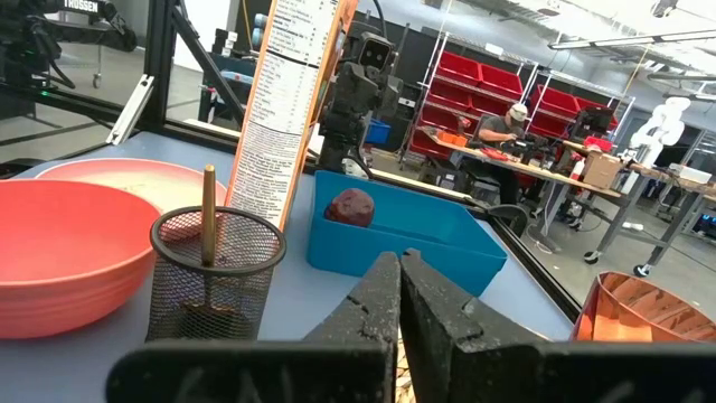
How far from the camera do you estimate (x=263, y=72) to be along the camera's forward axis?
276 millimetres

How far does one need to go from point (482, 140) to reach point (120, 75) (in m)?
4.291

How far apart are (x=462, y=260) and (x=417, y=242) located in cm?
6.3

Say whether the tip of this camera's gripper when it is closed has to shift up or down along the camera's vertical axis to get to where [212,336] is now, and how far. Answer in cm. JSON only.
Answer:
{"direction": "down", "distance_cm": 7.1}

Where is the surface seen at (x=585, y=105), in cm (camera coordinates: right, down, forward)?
(290.7, -125.1, 459.1)

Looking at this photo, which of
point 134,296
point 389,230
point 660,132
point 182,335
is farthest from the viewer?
point 660,132

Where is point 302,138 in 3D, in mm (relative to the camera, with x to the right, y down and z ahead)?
(-47, -53, 296)

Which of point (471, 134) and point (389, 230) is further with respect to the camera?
point (471, 134)

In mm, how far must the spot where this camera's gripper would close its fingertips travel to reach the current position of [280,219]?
220

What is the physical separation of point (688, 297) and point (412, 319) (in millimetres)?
4209

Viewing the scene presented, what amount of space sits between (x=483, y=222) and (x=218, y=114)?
99.31 inches

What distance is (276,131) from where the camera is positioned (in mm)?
288

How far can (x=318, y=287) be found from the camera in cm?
40.3

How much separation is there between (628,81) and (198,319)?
5.955 meters

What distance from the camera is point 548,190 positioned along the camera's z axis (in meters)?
3.599

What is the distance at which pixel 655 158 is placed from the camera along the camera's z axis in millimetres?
2979

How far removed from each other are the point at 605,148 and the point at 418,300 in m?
4.492

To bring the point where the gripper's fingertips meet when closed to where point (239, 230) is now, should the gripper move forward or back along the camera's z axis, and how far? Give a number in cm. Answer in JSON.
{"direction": "forward", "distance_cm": 17.7}

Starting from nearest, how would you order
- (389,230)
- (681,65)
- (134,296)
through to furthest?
(134,296) < (389,230) < (681,65)

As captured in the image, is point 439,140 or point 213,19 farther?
point 213,19

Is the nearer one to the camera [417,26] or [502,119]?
[502,119]

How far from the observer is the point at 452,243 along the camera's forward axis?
598 millimetres

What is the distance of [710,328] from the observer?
0.285 m

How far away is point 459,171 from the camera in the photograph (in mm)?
3047

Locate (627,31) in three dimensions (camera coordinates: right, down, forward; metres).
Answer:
(3.303, -2.115, 4.396)

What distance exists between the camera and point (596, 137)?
4.259 meters

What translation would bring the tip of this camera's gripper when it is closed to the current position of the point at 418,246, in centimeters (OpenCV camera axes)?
(5.9, 3.3, 31.7)
